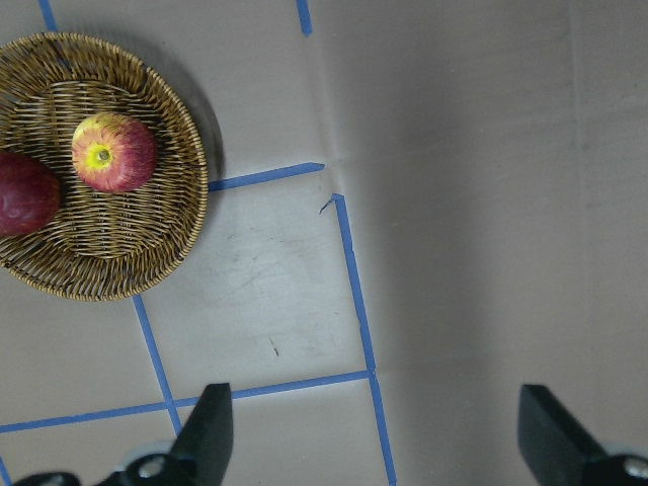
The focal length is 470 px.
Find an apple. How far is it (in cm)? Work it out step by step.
Location: (113, 146)
Opposite edges: (114, 112), (114, 191)
Size in the image = 191 − 112 = 79 px
Physical size ≈ 6.9 cm
Depth = focal length × physical size ÷ size in the image = 470 × 6.9 ÷ 79 = 41.1 cm
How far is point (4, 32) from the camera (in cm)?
44.6
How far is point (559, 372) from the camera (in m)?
0.530
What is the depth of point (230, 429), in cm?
13.9
